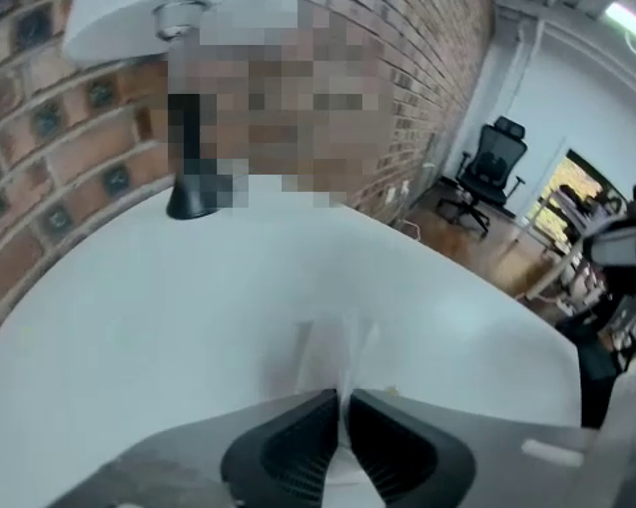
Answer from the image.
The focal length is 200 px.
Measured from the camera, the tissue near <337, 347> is 4.9in away.
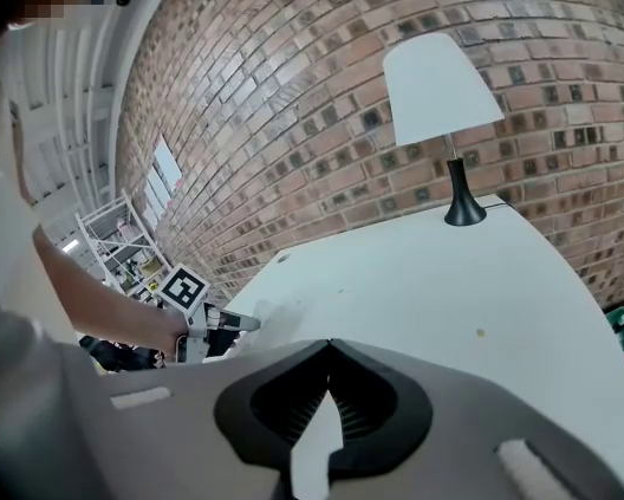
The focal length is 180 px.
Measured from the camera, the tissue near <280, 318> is 14.1in away.
